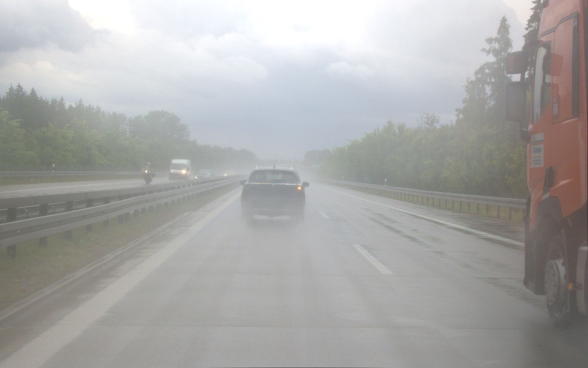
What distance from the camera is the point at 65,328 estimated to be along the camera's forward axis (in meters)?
9.55

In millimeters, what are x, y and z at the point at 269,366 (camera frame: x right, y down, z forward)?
(-180, 1460, 8290)

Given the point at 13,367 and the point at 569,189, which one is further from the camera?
the point at 569,189

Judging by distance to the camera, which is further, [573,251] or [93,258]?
[93,258]

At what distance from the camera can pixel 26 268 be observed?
47.6 ft

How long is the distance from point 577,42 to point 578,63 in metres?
0.22

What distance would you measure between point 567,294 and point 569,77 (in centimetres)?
200

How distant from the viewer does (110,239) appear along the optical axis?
1999cm

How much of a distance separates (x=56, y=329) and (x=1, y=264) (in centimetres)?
474

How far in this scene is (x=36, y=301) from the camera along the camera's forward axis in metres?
11.7

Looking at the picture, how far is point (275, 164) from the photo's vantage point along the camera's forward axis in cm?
2682

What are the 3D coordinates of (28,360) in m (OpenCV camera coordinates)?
(-2.07, 1.41, 8.25)

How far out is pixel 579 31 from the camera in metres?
9.60

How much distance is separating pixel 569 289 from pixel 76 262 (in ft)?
26.5

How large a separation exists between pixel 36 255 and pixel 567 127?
8.83m

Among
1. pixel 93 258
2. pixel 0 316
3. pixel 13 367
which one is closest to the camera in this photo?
pixel 13 367

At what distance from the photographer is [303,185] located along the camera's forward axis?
2669 centimetres

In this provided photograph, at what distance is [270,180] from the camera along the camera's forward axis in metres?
26.7

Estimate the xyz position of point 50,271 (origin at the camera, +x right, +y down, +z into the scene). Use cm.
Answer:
(-331, 125, 1437)

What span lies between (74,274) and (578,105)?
7.56 metres

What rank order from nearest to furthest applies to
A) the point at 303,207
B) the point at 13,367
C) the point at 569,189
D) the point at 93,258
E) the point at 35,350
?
the point at 13,367 → the point at 35,350 → the point at 569,189 → the point at 93,258 → the point at 303,207

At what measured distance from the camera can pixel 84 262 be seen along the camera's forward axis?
15475 mm
